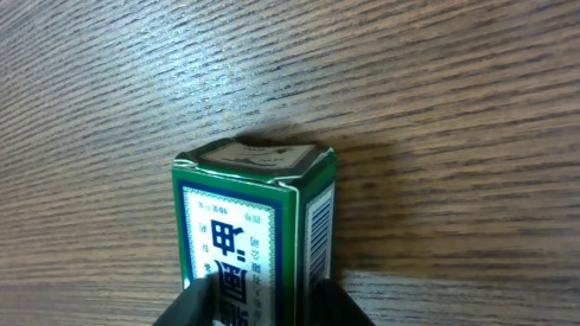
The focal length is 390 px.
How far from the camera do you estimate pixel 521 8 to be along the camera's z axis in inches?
2.93

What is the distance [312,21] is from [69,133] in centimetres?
9.7

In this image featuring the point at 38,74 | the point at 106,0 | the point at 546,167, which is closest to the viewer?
the point at 546,167

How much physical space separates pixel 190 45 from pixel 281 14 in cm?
2.8

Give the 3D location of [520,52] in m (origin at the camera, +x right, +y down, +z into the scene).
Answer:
(0.045, -0.021, 0.077)

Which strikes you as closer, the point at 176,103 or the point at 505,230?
the point at 505,230

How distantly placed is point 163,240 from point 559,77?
4.62 inches

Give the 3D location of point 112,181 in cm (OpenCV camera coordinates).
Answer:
(-6.3, 0.7, 13.1)

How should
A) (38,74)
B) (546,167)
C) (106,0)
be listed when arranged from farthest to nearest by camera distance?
(38,74) → (106,0) → (546,167)

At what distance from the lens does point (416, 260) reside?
9.8 centimetres

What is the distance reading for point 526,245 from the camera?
0.087 metres

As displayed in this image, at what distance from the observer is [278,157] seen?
0.089m

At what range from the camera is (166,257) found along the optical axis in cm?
13.2

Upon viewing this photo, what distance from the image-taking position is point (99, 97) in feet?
0.399

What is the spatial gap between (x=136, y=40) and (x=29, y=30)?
1.91 inches

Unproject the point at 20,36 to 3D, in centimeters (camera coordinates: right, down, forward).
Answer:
(-9.5, -4.5, 12.7)

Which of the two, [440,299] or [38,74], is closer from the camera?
[440,299]

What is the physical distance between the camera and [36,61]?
0.128 m

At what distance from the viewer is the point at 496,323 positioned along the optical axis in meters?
0.095

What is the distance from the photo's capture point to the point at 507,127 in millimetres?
82

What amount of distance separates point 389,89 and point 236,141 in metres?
0.043

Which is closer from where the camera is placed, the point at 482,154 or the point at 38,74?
the point at 482,154

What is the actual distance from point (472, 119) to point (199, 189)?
6.0 centimetres
